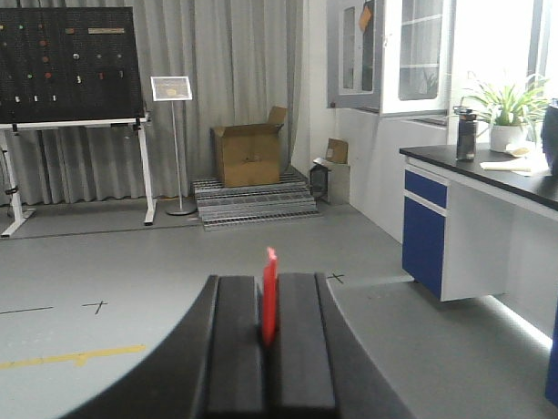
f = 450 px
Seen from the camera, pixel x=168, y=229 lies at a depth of 3.35 meters.
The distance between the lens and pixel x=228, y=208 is 3.50 meters.
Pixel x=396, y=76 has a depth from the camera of 2.25 meters.
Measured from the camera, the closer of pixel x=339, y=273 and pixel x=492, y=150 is pixel x=492, y=150.
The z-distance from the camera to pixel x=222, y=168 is 3.72 meters.
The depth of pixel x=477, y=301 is 2.29 meters.
